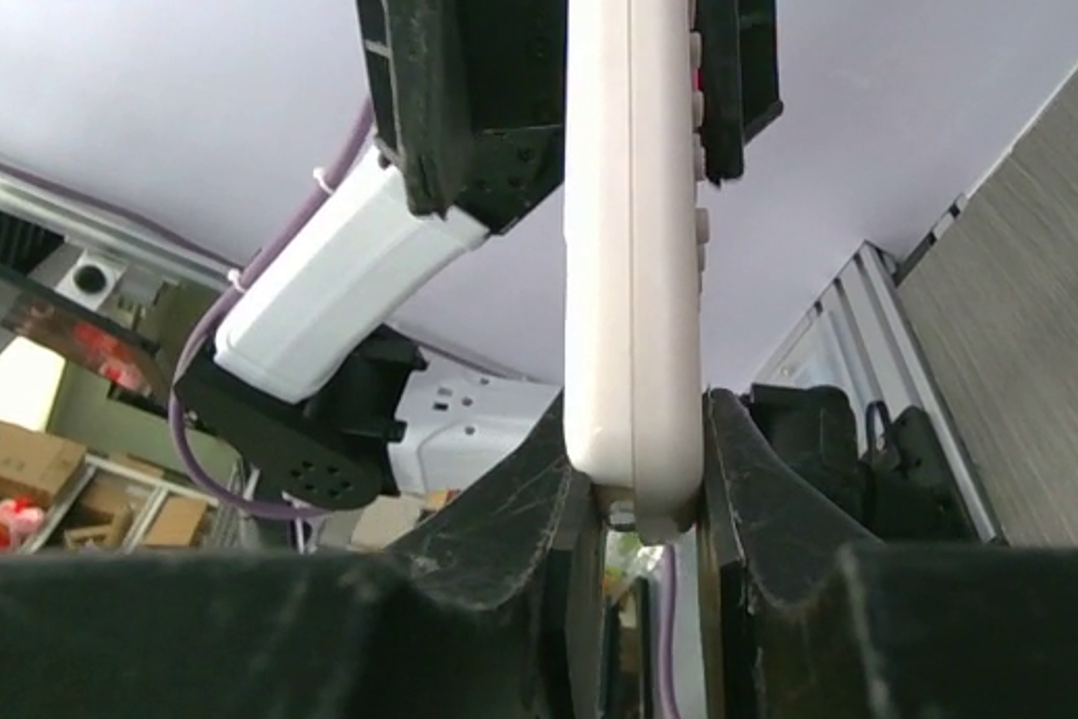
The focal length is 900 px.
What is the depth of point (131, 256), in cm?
78.4
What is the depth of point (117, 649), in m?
0.03
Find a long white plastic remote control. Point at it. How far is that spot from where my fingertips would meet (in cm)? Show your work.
Where the fingertips would meet: at (655, 393), depth ≈ 14.9 cm
Long white plastic remote control: at (634, 439), depth ≈ 10.3 cm
Forward = object depth - fingertip depth = 10.3 - 14.9 = -4.6 cm
Right of the fingertips ≈ -0.1 cm
Down from the fingertips ≈ 0.0 cm
Total distance = √(forward² + right² + down²) = √((-4.6)² + (-0.1)² + 0.0²) = 4.6 cm
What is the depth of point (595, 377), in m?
0.10
